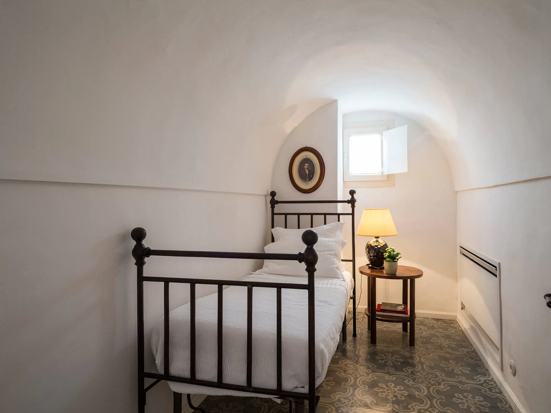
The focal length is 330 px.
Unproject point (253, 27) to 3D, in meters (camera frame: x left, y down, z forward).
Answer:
(0.12, -0.98, 1.84)

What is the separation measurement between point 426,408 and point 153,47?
2.51m

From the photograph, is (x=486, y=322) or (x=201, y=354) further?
(x=486, y=322)

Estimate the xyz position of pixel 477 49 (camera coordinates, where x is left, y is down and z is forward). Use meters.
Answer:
(-1.10, -0.86, 1.78)

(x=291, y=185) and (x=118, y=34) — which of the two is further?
(x=291, y=185)

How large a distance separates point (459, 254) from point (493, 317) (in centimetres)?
123

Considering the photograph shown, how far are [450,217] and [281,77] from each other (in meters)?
2.44

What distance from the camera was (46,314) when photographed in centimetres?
122

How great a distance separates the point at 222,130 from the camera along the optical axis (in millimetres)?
2351

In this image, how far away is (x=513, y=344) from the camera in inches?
78.8

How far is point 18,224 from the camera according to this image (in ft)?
3.73

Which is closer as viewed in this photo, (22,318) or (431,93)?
(22,318)

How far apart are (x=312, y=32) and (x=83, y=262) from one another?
5.84 feet

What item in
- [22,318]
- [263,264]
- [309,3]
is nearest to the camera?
[22,318]

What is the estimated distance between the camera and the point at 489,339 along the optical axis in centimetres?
255

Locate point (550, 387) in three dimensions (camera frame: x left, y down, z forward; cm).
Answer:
(-131, 86, 154)

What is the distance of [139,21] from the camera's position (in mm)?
1382

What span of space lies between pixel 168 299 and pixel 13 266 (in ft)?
2.06

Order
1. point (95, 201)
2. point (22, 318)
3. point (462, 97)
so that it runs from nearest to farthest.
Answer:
point (22, 318)
point (95, 201)
point (462, 97)

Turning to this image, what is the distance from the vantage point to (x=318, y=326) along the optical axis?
1.68 metres

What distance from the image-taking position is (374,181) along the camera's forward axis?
3861 millimetres

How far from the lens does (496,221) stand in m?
2.32

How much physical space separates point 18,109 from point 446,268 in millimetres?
3830
